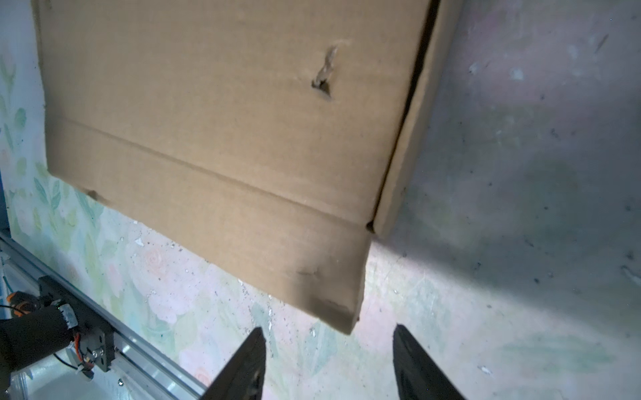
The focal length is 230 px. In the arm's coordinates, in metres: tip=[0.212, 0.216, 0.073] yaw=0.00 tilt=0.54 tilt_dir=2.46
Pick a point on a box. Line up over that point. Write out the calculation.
Box: pixel (225, 121)
Spot straight below the gripper: (335, 319)
Offset right in the picture ~ -0.048 m
Offset up in the picture ~ 0.084 m
Picture right, in the arm's axes = (cos(yaw), sin(yaw)) = (cos(0.00), sin(0.00)) = (1.000, 0.000)
Picture up, in the arm's axes = (-sin(yaw), cos(yaw)) = (0.000, 1.000)
Move = offset right * picture right + offset up * picture up = -0.048 * (1.000, 0.000) + 0.084 * (0.000, 1.000) = (-0.048, 0.084) m
Target = tip + move = (0.212, 0.216) + (-0.048, 0.084) = (0.164, 0.300) m
Distance to move = sqrt((-0.048)**2 + 0.084**2) = 0.097 m
Already lined up (within 0.02 m)? 0.097 >= 0.02, so no
